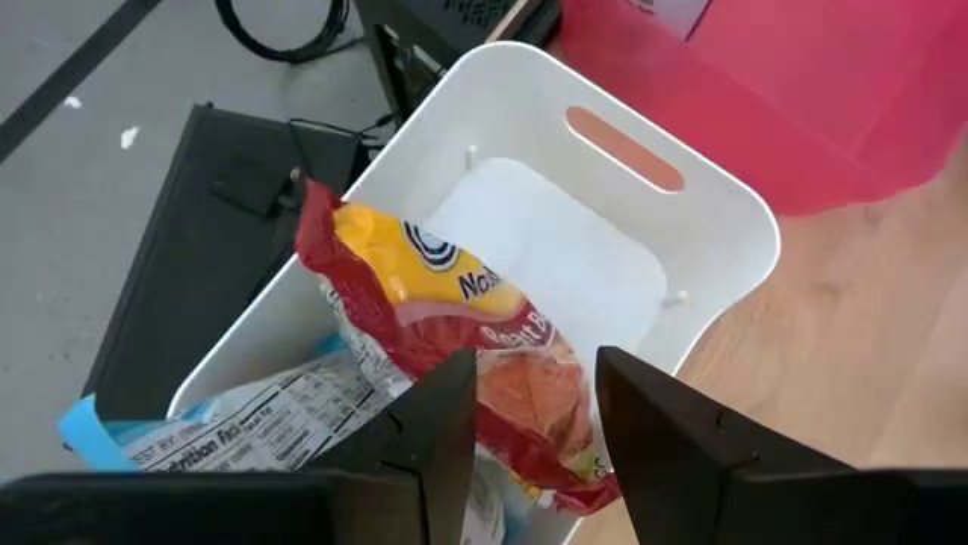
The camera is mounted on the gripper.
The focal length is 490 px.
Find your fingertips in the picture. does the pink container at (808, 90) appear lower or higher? Higher.
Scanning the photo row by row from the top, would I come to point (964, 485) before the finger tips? No.
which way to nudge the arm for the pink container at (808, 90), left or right Right.
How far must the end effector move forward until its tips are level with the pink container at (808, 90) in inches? 7.9 inches.
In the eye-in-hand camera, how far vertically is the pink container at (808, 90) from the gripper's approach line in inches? 2.4 inches up.
